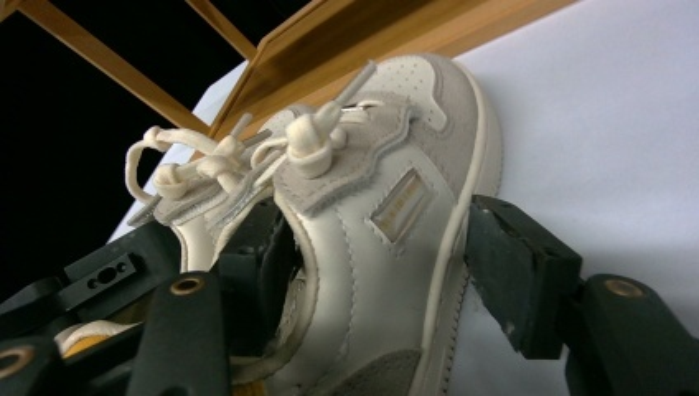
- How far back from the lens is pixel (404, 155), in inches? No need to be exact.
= 4
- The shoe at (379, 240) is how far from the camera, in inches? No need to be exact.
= 3
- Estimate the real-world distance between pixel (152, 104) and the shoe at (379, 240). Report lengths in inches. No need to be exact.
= 13
